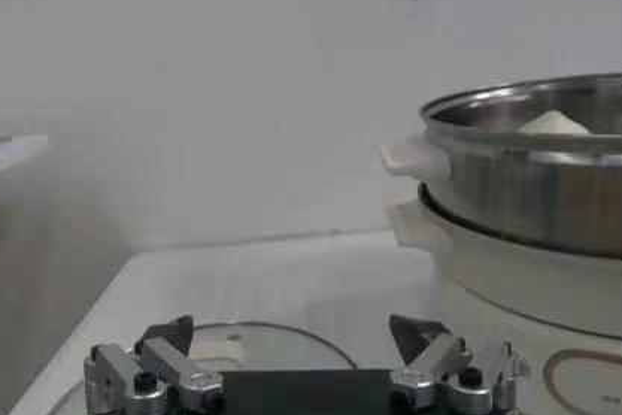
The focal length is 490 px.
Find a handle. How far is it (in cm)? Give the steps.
Position in the image: (413, 158)
Edges: (381, 158), (448, 158)
Span in the image = 448 - 381 = 67 px
Real span ≈ 5.2 cm
Distance = focal length * real span / span in the image = 490 * 5.2 / 67 = 38.0 cm
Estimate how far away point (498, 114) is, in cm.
48.4
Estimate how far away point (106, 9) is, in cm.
66.7
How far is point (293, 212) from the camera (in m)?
0.749
